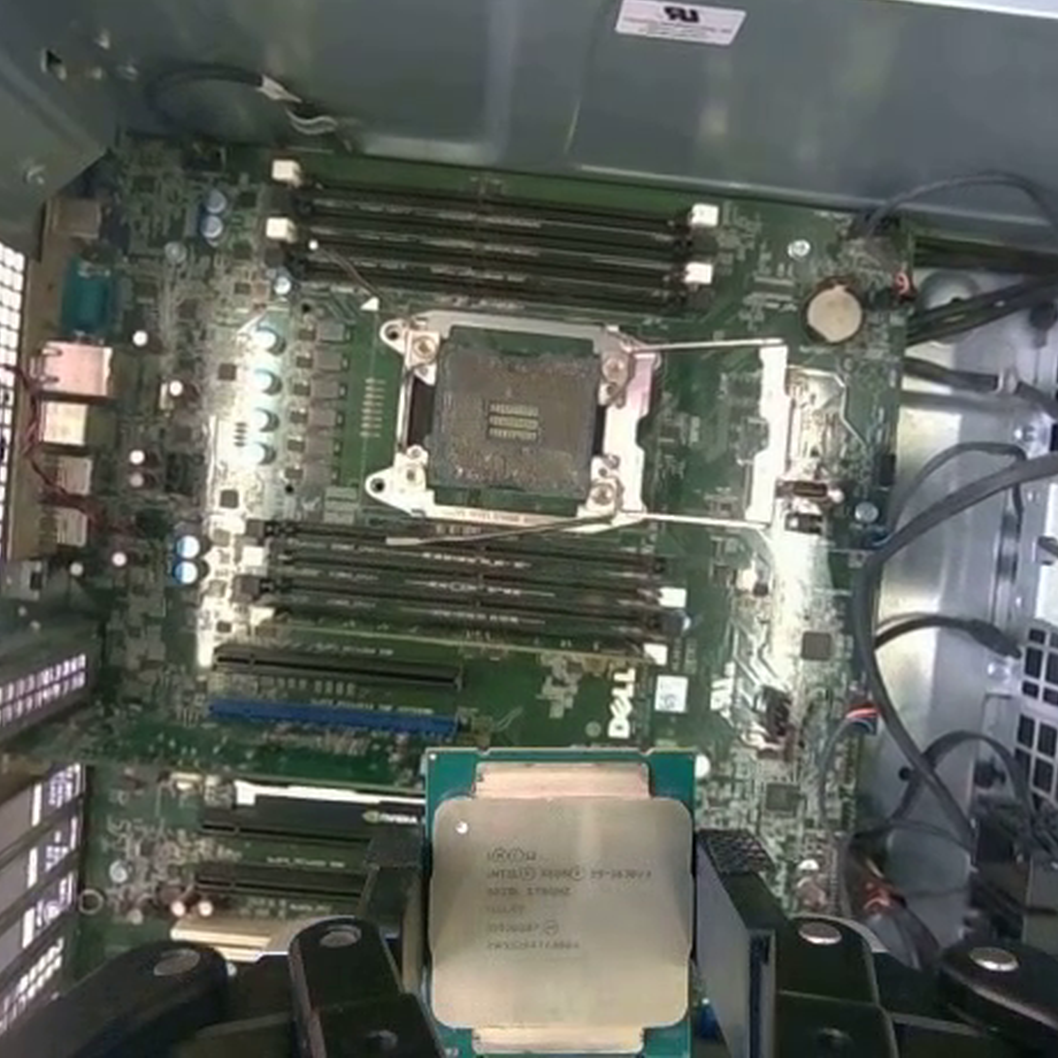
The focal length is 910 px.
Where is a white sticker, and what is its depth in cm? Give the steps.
Position in the image: (675, 19)
Opposite edges: (618, 15), (739, 29)
Apparent size = √((739 - 618)² + (29 - 15)²) = 122 px
True size ≈ 3.1 cm
Depth = focal length · true size / apparent size = 910 · 3.1 / 122 = 23.1 cm
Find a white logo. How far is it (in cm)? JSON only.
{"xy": [624, 700], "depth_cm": 34.3}
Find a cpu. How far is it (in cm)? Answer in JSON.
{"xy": [560, 916], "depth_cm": 14.6}
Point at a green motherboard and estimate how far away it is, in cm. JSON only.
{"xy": [739, 622], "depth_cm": 34.3}
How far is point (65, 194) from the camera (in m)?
0.310
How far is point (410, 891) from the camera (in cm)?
12.7
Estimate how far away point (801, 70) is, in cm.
24.5
